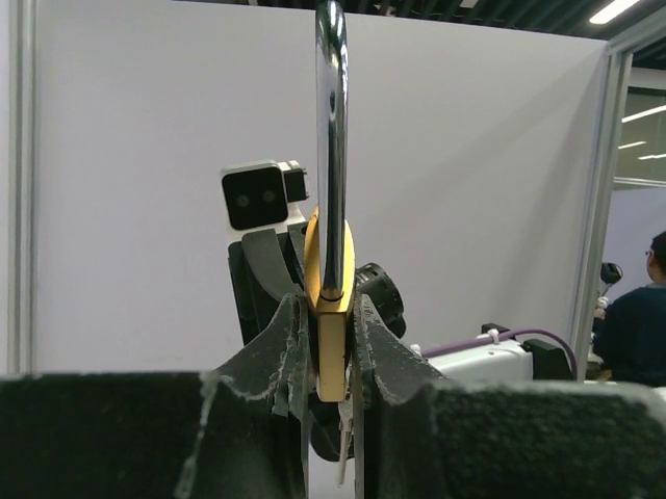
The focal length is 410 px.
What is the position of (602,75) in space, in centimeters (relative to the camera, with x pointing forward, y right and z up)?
(71.4, 47.5, 31.6)

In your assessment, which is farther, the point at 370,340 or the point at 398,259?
the point at 398,259

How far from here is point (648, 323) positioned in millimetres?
1560

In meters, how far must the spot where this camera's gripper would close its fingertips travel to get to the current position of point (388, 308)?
0.188

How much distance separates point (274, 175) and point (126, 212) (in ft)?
1.799

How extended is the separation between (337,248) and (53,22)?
2.755ft

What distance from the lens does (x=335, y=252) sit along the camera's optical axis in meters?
0.110

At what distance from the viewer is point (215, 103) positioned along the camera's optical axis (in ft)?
2.303

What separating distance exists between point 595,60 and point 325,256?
83.2 centimetres

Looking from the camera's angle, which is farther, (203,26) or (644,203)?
(644,203)

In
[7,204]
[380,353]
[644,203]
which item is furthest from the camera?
[644,203]

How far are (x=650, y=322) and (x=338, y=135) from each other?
1.928 m

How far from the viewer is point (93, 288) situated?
2.402ft

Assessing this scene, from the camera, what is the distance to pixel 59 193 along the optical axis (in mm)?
712

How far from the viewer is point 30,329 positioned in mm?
730

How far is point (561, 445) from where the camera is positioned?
0.099ft

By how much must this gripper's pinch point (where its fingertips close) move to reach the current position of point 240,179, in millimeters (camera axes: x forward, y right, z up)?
(125, -62, 68)

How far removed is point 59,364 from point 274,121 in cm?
59.0

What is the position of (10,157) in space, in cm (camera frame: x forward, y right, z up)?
(68.2, -54.6, 16.3)

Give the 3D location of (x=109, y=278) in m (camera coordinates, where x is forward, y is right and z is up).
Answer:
(0.731, -0.404, -0.044)

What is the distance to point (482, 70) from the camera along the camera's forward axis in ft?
2.317

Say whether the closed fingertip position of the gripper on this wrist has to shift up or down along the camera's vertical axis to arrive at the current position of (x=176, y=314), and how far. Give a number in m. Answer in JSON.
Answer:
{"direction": "down", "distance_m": 0.093}

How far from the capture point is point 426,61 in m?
0.702

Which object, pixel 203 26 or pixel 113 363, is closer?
pixel 203 26

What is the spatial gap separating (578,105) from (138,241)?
81.9 cm

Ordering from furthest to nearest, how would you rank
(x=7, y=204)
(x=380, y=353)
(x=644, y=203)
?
(x=644, y=203) > (x=7, y=204) > (x=380, y=353)

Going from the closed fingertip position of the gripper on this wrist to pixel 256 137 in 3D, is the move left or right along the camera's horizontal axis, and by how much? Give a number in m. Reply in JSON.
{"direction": "left", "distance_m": 0.134}
